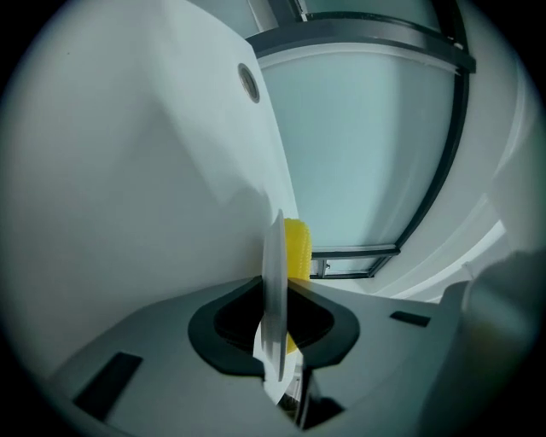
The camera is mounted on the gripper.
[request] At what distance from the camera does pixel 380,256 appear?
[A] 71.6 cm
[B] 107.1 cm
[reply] [B]
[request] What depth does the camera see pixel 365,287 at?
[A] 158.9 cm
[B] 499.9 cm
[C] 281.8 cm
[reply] [A]
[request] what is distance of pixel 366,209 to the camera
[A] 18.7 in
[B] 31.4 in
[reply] [B]
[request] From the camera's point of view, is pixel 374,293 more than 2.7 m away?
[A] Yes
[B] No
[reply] [B]
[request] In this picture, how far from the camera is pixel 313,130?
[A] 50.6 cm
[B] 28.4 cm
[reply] [A]
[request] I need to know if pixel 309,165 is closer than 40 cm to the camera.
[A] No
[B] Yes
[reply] [A]
